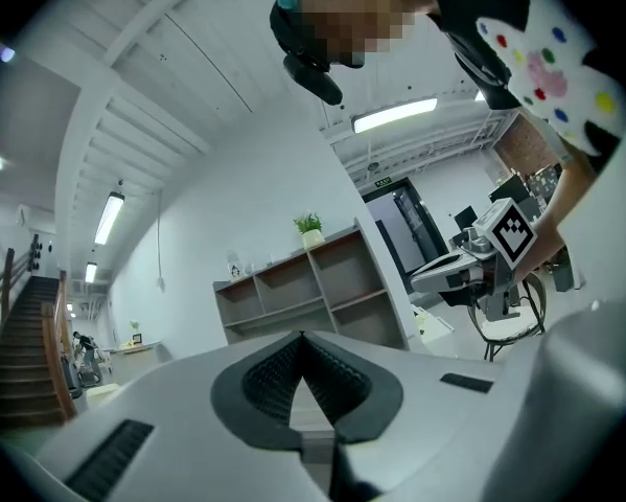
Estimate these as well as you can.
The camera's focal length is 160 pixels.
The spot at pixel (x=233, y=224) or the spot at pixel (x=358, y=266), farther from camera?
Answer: The spot at pixel (x=233, y=224)
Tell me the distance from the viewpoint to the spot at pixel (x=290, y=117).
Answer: 106.2 centimetres
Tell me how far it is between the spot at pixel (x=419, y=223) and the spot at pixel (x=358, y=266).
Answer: 364.5 centimetres
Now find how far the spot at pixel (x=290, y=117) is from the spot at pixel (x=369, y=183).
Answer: 253.2 centimetres
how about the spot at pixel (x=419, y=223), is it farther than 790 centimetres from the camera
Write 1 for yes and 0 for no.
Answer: 0
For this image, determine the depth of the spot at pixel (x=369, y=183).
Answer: 314.8 centimetres
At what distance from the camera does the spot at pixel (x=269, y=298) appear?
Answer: 80.0 centimetres
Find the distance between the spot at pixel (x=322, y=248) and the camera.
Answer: 74.7 centimetres
